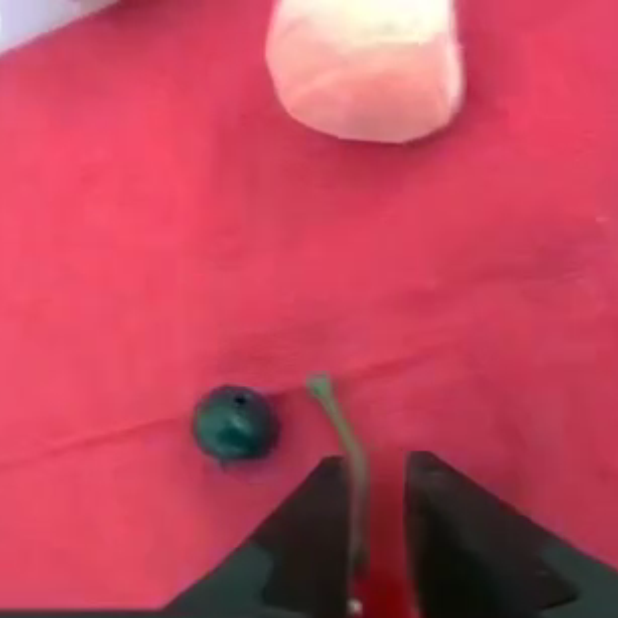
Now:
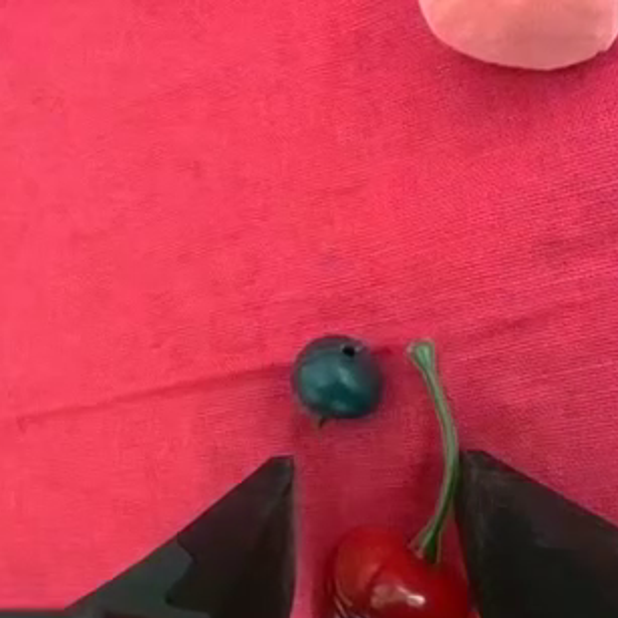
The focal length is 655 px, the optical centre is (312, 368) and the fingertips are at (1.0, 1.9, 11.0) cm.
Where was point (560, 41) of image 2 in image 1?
[405, 118]
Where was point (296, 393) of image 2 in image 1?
[196, 441]
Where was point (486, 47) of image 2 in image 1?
[341, 126]
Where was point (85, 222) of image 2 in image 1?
[15, 296]
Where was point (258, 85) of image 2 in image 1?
[157, 166]
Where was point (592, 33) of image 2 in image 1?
[432, 111]
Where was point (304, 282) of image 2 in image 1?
[204, 339]
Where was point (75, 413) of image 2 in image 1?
[10, 468]
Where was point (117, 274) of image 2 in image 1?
[44, 342]
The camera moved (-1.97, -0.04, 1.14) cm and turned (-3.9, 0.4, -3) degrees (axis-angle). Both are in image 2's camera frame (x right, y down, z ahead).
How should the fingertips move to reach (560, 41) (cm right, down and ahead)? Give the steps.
Same point in image 1: (405, 118)
Lens distortion: small
Corrected for the turn = (405, 118) rotated by (3.9, -0.4, 3) degrees = (417, 71)
Parallax in x = 417 - 560 = -143 px
Pixels from centre = 417 - 312 = 105 px
Depth = (focal length * move right - pixels from centre * move ahead) / parallax = (655 * (-1.97) - 105 * 1.14) / (-143) = (-1290.35 - 119.7) / (-143) = -1410.05 / (-143) = 9.9 cm
Right of the camera = (x - centre x) * depth / focal length = (560 - 312) * 9.9 / 655 = 3.7 cm
Down from the camera = (y - centre y) * depth / focal length = (41 - 368) * 9.9 / 655 = -4.9 cm
Offset = (right, down, depth) - fingertips = (3.7, -4.9, 9.9) - (1.0, 1.9, 11.0) = (2.7, -6.8, -1.1) cm
Would closing now pinch that exact spot? no
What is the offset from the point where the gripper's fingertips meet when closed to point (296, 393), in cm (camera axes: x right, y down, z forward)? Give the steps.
Same point in image 1: (196, 441)
Lens distortion: small
Corrected for the turn = (196, 441) rotated by (3.9, -0.4, 3) degrees = (189, 390)
Parallax in x = 189 - 296 = -107 px
Pixels from centre = 189 - 312 = -123 px
Depth = (focal length * move right - pixels from centre * move ahead) / parallax = (655 * (-1.97) - (-123) * 1.14) / (-107) = (-1290.35 - (-140.22)) / (-107) = -1150.13 / (-107) = 10.7 cm
Right of the camera = (x - centre x) * depth / focal length = (296 - 312) * 10.7 / 655 = -0.3 cm
Down from the camera = (y - centre y) * depth / focal length = (393 - 368) * 10.7 / 655 = 0.4 cm
Offset = (right, down, depth) - fingertips = (-0.3, 0.4, 10.7) - (1.0, 1.9, 11.0) = (-1.3, -1.5, -0.3) cm
Would closing now pinch that exact spot? maybe
